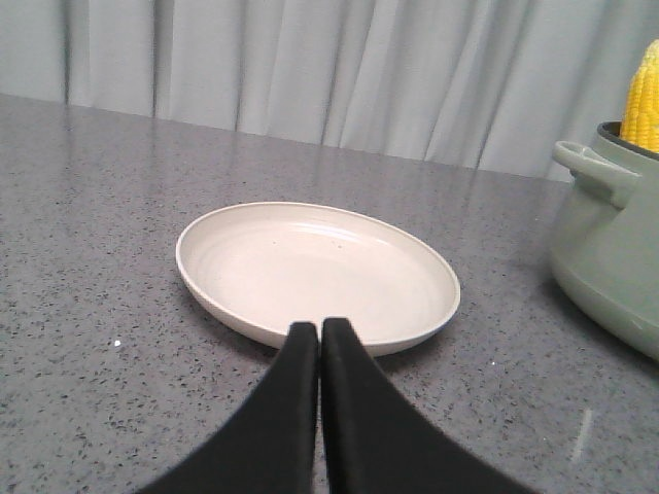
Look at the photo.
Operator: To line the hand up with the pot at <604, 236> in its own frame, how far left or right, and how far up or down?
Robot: Right by 19.9 cm, down by 6.4 cm
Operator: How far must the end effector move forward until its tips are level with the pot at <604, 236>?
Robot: 21.9 cm
